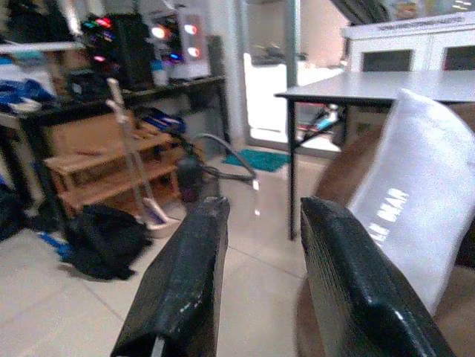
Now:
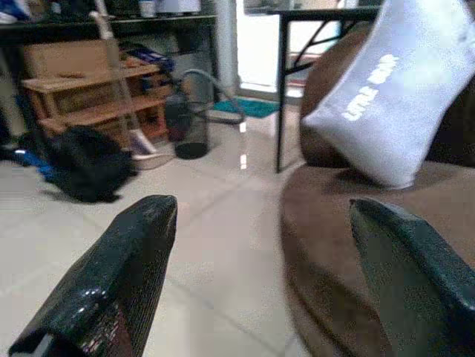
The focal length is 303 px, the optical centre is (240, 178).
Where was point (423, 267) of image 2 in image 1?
on the gripper
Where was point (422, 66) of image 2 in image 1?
[431, 201]
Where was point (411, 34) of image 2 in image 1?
[417, 167]
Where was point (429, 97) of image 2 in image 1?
[440, 232]
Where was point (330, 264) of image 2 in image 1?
out of view
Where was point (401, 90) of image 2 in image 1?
[411, 228]
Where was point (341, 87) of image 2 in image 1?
hidden
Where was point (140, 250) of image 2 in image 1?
on the gripper
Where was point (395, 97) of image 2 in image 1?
[405, 236]
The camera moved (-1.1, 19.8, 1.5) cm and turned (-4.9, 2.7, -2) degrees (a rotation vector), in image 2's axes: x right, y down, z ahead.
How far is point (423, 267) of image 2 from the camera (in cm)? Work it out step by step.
Match in image 1: it moves with the camera, so can't triangulate
Depth: about 6.5 cm
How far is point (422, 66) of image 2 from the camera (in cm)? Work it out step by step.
Match in image 1: (431, 201)
Lens distortion: small
Without the rotation = (431, 201) rotated by (4.9, -2.7, 2) degrees = (411, 181)
Disparity in y = 181 - 66 = 115 px
Pixels from centre = 181 - 178 = 3 px
Depth = (focal length * move down - pixels from centre * move ahead) / disparity = (303 * 19.8 - 3 * 1.5) / 115 = (5999.4 - 4.5) / 115 = 5994.9 / 115 = 52.1 cm
